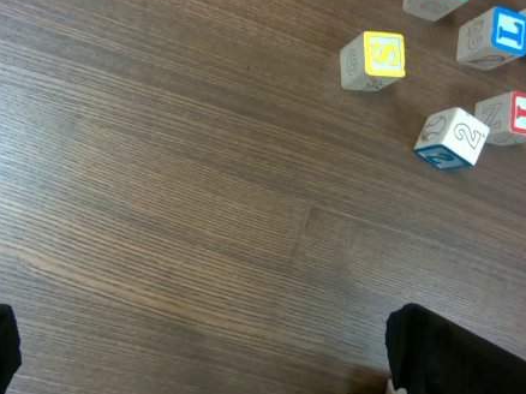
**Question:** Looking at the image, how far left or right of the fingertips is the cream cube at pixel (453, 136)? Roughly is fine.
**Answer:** 16 centimetres to the right

